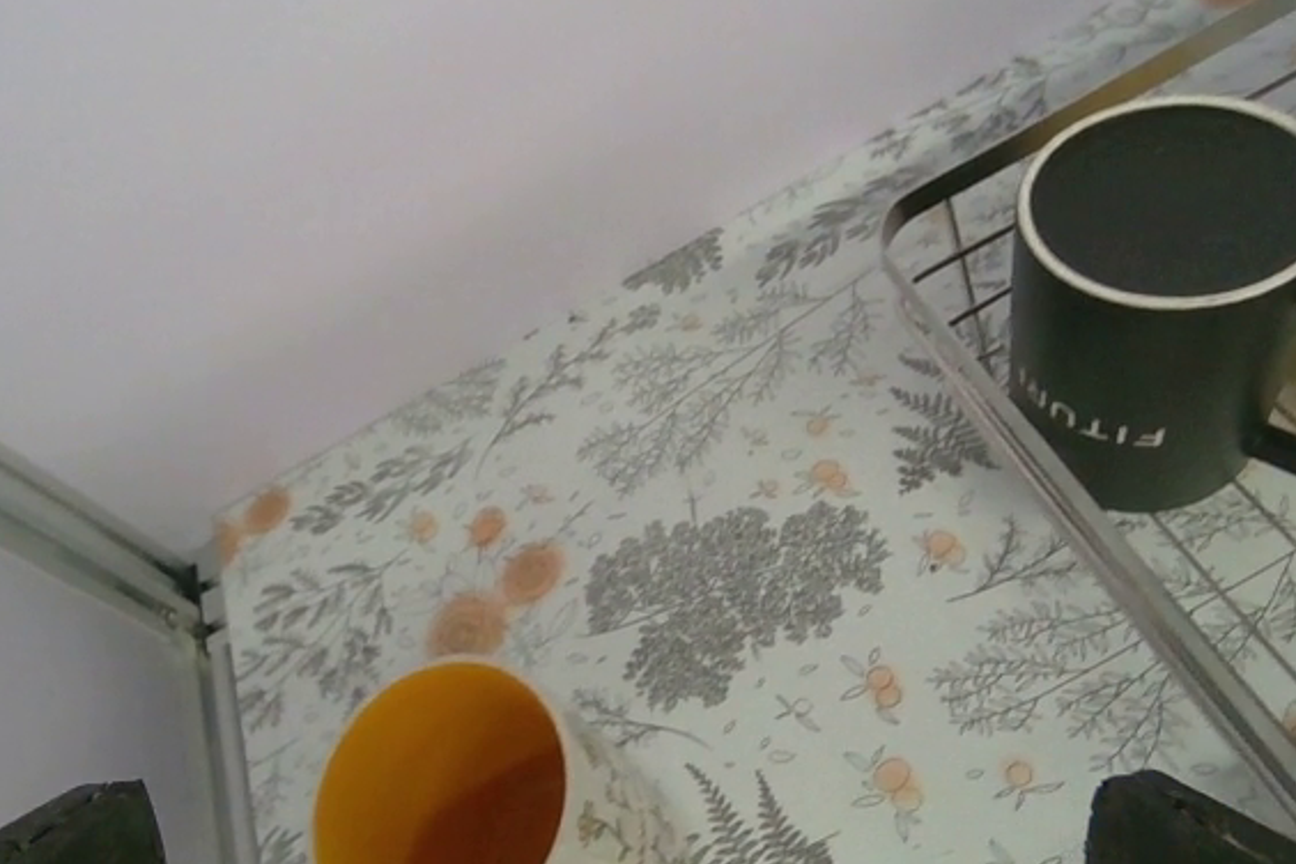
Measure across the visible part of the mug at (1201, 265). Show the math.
True span ≈ 12.2 cm
Endpoints: (1178, 97), (1231, 475)
Apparent span = √((1231 − 1178)² + (475 − 97)²) = 382 px
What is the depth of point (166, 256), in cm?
43.6
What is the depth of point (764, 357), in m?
0.477
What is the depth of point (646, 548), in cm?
44.6
